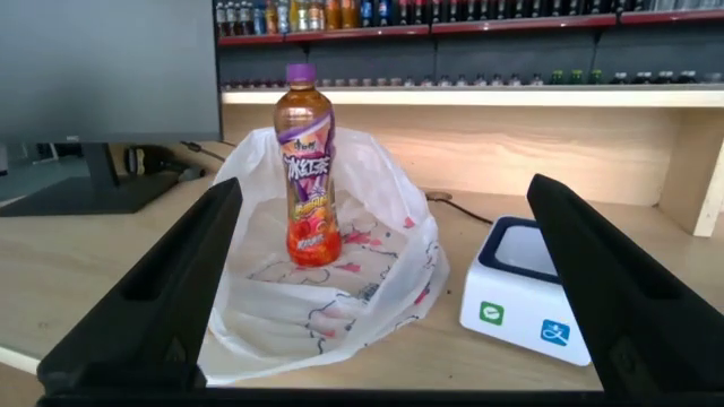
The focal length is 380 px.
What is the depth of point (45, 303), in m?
0.389
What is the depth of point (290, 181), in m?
0.405
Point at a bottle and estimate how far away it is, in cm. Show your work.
Location: (308, 170)
Edge pixels: (301, 65), (312, 266)
Apparent size = √((312 - 301)² + (266 - 65)²) = 201 px
Real size ≈ 21.8 cm
Depth = focal length · real size / apparent size = 380 · 21.8 / 201 = 41.2 cm
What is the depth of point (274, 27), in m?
1.957
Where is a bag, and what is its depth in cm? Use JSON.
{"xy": [373, 305], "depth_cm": 33.0}
